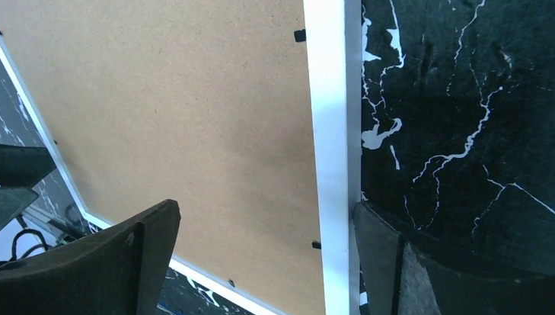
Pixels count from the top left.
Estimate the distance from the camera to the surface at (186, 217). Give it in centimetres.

about 24.7 centimetres

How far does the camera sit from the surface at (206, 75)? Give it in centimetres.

about 16.6 centimetres

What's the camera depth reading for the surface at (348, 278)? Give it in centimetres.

about 16.7 centimetres

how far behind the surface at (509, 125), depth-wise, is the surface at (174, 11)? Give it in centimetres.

about 5.2 centimetres

